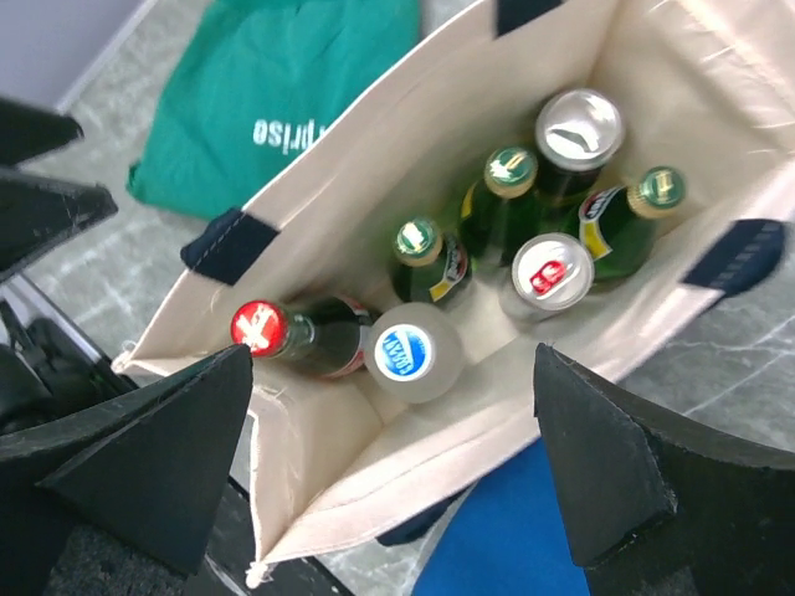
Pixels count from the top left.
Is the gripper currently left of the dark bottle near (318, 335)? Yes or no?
No.
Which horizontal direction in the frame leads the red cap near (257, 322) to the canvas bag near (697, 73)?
Right.
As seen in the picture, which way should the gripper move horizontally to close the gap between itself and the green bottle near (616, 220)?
Right.
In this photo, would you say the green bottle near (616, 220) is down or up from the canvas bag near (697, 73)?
Down.
